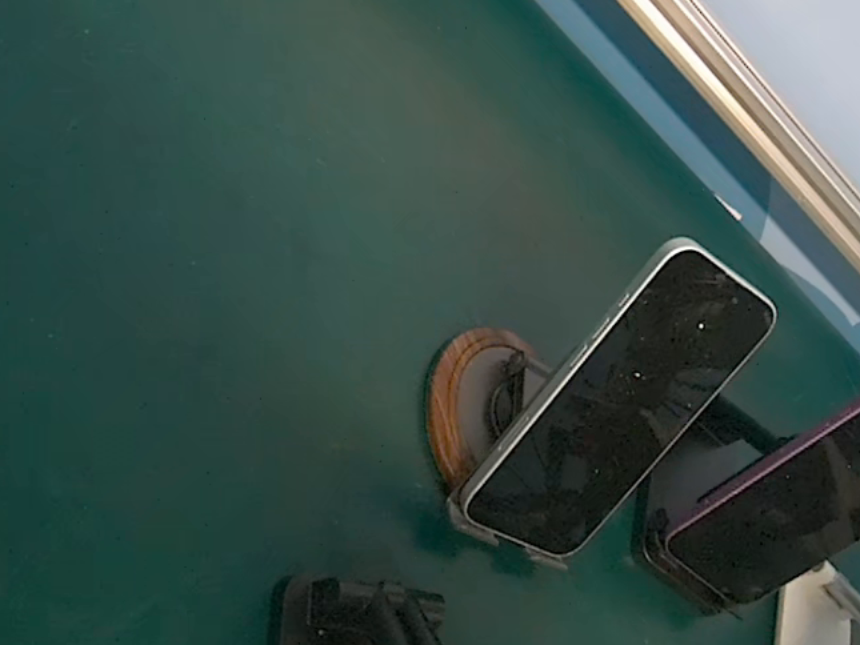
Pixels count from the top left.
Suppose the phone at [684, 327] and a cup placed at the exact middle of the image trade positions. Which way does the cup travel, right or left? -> right
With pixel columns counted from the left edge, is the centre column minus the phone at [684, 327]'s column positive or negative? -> negative
